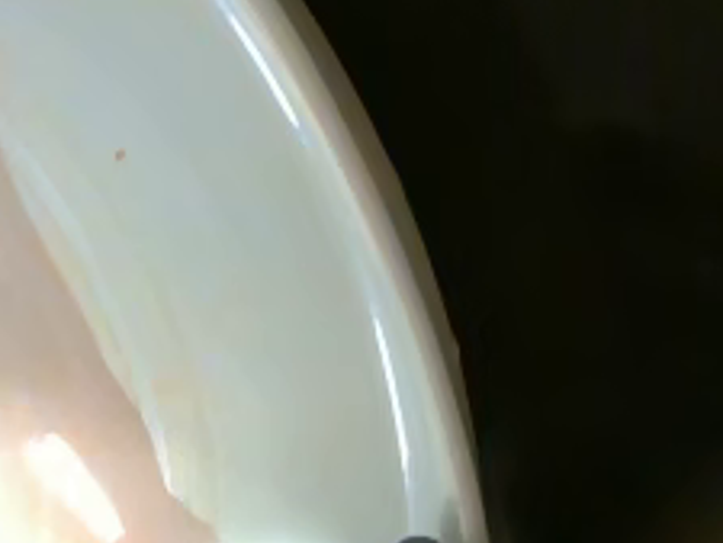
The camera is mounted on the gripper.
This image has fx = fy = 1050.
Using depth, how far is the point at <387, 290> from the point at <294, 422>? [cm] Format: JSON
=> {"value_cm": 1.7}
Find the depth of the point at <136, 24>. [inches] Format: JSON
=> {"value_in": 3.7}
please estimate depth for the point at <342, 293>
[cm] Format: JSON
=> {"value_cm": 9.5}
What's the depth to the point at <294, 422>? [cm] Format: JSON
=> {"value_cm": 10.1}
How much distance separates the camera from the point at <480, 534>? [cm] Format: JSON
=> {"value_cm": 9.6}
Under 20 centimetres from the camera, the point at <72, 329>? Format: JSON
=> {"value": true}
